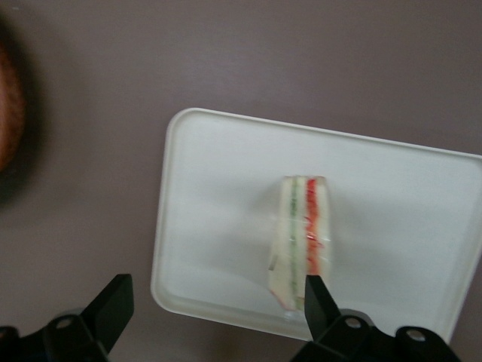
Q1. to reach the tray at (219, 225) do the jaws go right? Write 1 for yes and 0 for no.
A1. 0

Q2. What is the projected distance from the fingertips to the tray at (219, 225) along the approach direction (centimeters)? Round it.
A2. 20

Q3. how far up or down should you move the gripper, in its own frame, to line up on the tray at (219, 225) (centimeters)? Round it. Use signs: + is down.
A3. 3

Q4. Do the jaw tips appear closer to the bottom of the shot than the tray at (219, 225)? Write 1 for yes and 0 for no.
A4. 1

